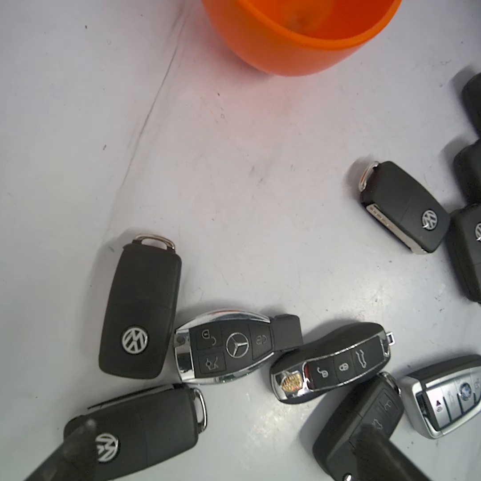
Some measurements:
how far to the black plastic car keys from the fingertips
2.8 inches
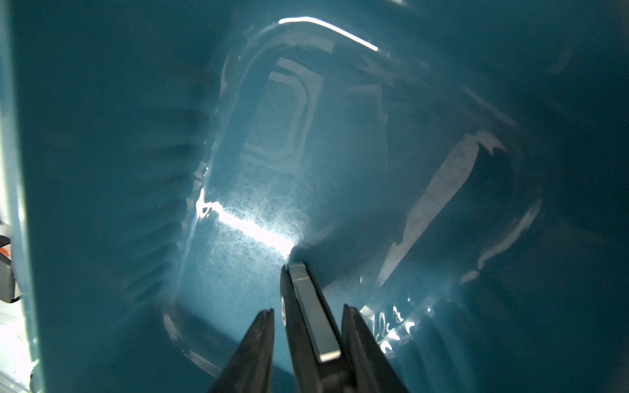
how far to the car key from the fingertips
0.4 inches
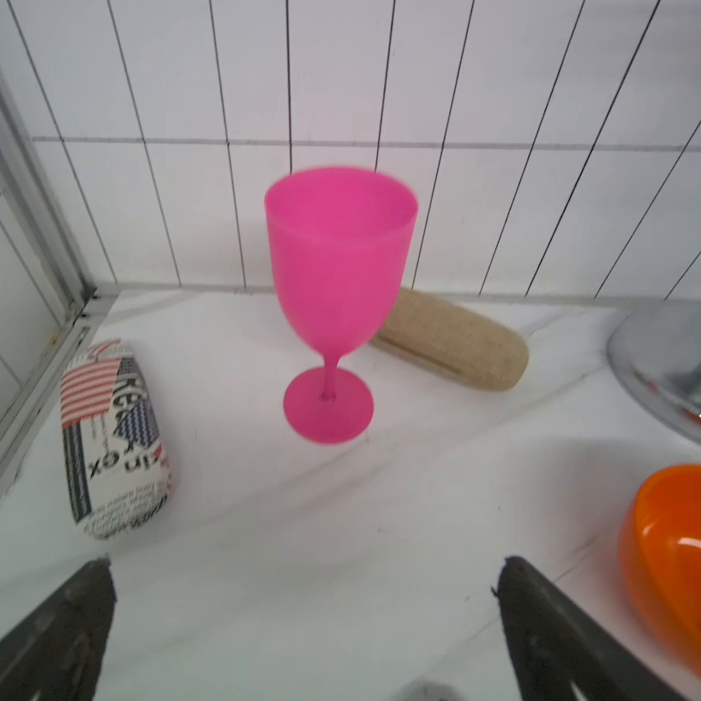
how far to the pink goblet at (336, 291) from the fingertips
5.0 inches
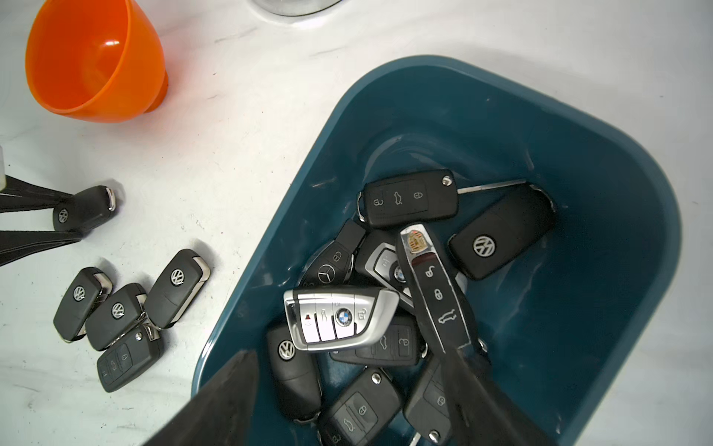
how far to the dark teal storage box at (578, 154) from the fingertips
5.8 inches
